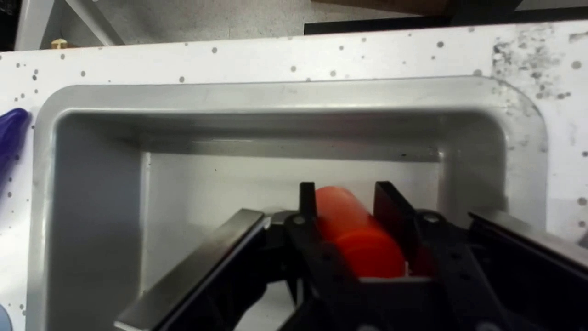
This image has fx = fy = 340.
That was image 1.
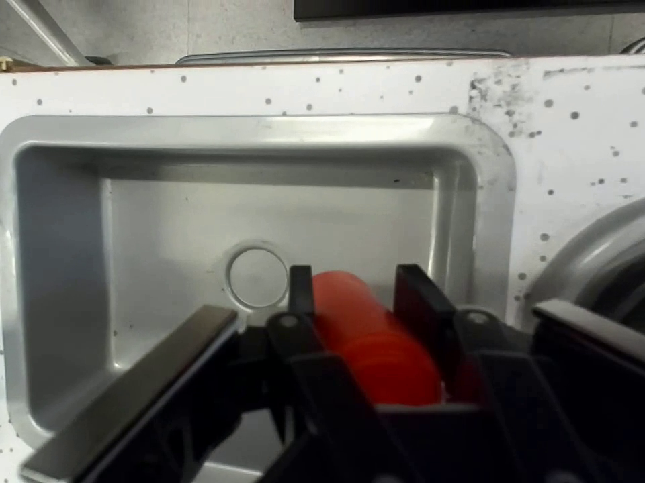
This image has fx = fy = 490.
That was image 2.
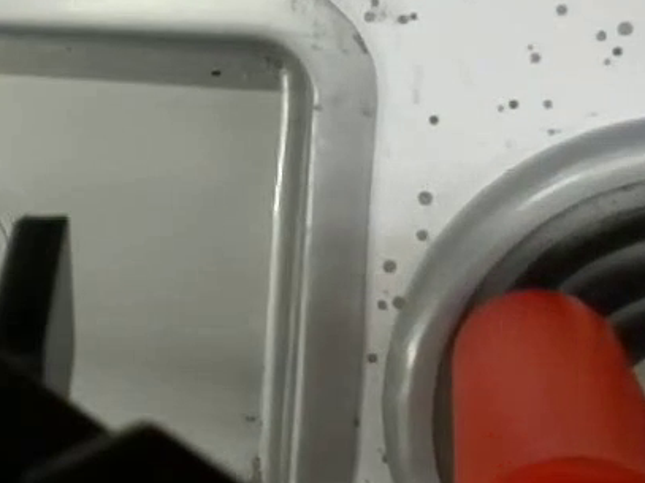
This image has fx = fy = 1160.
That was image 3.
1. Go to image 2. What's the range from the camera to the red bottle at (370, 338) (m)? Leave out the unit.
0.127
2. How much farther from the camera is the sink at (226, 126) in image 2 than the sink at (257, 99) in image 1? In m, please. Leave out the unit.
0.060
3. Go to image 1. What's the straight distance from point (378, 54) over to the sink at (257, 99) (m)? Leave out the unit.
0.059
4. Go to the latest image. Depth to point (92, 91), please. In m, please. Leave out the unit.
0.332
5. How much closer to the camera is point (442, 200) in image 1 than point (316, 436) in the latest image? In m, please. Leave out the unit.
0.087
